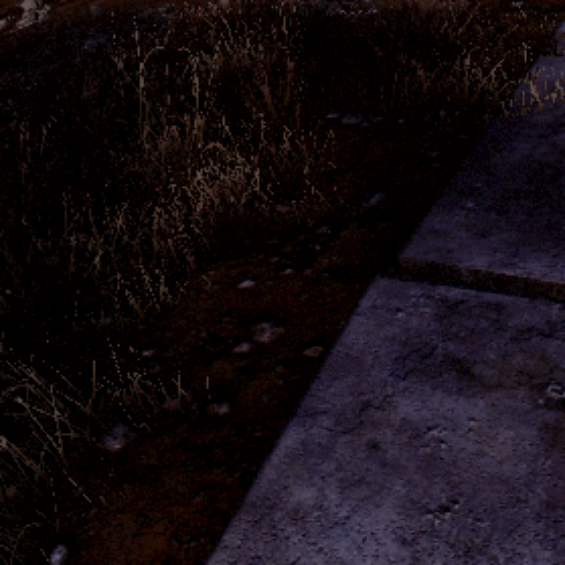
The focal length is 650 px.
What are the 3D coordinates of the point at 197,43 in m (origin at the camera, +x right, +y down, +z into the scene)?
(-0.44, -1.25, 3.18)

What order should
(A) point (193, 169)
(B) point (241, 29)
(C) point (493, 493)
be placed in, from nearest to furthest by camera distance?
(C) point (493, 493), (A) point (193, 169), (B) point (241, 29)

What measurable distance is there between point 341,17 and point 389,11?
1.00 feet

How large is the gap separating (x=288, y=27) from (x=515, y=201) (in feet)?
5.20

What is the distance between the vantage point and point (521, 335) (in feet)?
4.47

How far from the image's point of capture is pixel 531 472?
1.13 meters

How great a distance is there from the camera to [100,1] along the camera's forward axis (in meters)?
6.69

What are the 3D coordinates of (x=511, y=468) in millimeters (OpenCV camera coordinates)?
(353, 273, 1138)

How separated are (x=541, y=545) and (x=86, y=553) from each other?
0.72 metres

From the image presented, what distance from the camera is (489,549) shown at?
1045mm

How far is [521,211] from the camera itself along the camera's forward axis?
5.59 ft

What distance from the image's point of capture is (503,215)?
1.70 m

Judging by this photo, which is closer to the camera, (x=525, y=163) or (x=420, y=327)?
(x=420, y=327)

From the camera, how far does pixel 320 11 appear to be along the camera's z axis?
3.58 meters

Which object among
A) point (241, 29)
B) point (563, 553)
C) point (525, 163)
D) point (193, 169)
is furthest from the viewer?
point (241, 29)

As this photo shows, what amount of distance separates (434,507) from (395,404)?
0.69 ft

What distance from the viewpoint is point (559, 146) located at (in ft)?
6.34

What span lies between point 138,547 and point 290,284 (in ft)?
2.52

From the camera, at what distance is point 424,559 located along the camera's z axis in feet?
3.44

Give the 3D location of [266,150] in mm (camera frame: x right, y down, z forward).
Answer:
(-62, -494, 2324)

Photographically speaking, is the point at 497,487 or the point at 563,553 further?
the point at 497,487

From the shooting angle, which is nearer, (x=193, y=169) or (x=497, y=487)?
(x=497, y=487)

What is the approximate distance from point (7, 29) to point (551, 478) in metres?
7.21
